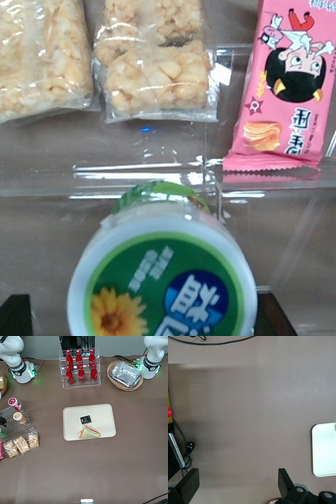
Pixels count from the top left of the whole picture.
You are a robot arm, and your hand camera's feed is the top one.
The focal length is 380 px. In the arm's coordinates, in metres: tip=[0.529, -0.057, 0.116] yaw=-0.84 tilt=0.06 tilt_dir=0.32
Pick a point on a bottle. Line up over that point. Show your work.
Bottle: pixel (141, 329)
Going straight down, the gripper lands at: (146, 297)
Error right in the picture ≈ 0.001 m
Error up in the picture ≈ 0.010 m, after correcting for the viewing angle (in raw pixels, the point is below the landing spot)
Picture right, in the arm's axes = (cos(yaw), sin(yaw)) = (cos(-0.84), sin(-0.84)) = (0.667, -0.745)
Picture up, in the arm's axes = (-sin(yaw), cos(yaw)) = (0.745, 0.667)
Move = error right * picture right + error up * picture up = 0.001 * (0.667, -0.745) + 0.010 * (0.745, 0.667) = (0.008, 0.006) m
Goal = tip + move = (0.529, -0.057) + (0.008, 0.006) = (0.537, -0.051) m
Length of the move = sqrt(0.008^2 + 0.006^2) = 0.010 m
Lined up before the move (within 0.02 m)? 0.010 < 0.02, so yes
